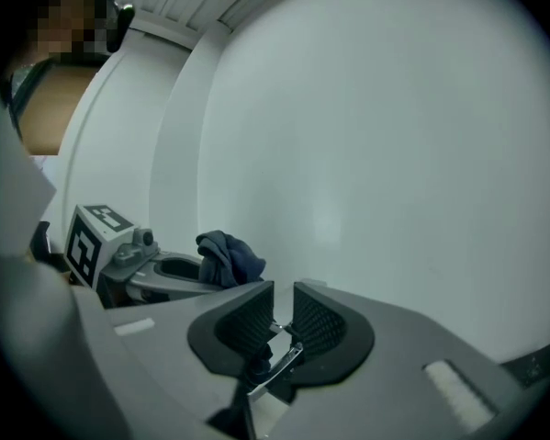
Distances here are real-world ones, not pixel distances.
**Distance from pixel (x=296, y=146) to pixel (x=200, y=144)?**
51.1 cm

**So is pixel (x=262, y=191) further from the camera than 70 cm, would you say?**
No

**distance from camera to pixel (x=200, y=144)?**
53.7 cm

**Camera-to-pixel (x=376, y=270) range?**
16.7 cm

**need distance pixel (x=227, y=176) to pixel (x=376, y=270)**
42.0 cm

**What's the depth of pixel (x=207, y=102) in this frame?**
54.1 cm

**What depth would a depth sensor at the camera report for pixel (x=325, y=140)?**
21.2 cm

